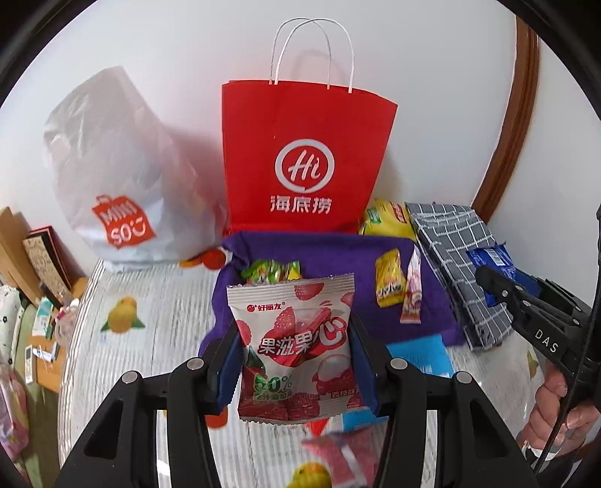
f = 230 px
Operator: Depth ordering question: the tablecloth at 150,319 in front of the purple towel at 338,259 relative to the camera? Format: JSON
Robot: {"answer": true}
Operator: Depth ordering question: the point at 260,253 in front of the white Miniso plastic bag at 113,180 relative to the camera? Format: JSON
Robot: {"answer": false}
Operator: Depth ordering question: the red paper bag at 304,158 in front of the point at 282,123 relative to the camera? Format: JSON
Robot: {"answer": false}
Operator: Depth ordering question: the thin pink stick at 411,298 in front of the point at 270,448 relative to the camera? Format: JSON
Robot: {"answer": false}
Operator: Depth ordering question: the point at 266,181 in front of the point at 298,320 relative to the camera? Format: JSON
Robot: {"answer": false}
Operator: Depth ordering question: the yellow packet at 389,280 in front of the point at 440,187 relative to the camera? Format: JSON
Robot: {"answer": true}
